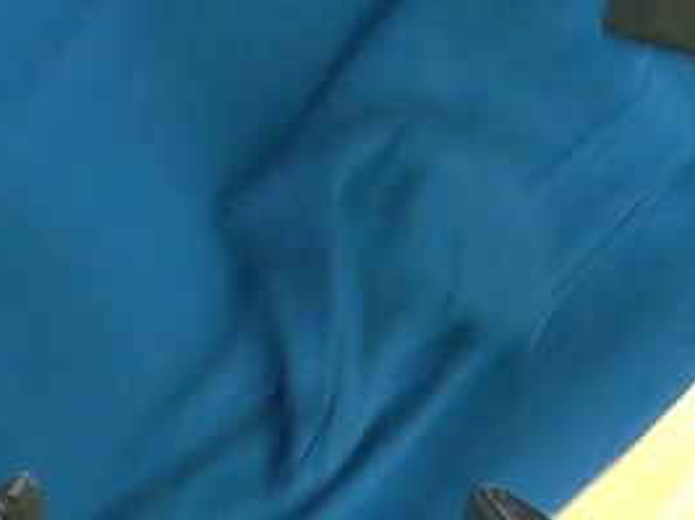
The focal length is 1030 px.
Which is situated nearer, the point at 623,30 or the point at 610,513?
the point at 623,30

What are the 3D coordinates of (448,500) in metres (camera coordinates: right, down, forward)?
(0.025, 0.061, 0.258)

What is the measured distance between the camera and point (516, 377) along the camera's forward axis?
0.271m

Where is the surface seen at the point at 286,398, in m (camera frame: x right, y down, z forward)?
(-0.015, 0.034, 0.246)

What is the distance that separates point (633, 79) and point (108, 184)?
6.15 inches

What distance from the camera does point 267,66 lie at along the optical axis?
261 mm

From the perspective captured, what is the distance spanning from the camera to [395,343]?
25.5 cm

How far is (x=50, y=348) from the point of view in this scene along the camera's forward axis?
0.228m

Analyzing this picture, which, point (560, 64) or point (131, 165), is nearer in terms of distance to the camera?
point (131, 165)

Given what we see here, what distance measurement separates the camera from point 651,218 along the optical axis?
0.306 meters

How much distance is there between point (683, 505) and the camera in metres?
0.321

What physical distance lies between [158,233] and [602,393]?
0.125 m

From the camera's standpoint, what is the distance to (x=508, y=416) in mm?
267

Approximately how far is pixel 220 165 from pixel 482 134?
0.240 feet

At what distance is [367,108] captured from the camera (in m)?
0.267

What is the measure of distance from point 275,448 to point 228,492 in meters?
0.016

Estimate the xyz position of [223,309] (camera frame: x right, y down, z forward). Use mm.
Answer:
(-30, 12, 247)

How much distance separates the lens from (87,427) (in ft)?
0.752

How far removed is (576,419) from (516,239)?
51 millimetres

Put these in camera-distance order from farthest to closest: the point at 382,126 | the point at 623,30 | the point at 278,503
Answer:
the point at 382,126 > the point at 278,503 > the point at 623,30

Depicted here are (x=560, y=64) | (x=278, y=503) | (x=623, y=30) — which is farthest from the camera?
(x=560, y=64)

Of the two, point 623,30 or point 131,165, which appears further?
point 131,165
